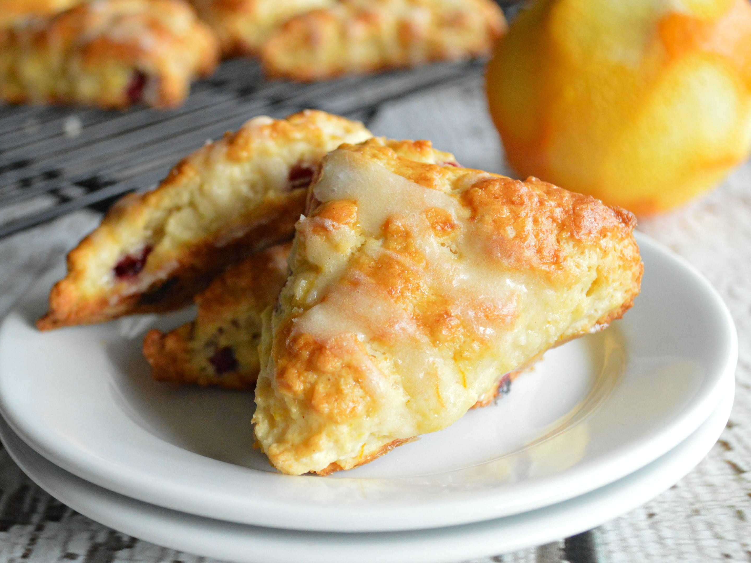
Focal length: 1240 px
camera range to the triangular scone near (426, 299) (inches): 10
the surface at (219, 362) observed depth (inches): 12
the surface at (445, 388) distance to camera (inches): 10
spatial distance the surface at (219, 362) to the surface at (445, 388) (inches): 3
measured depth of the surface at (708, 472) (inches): 12
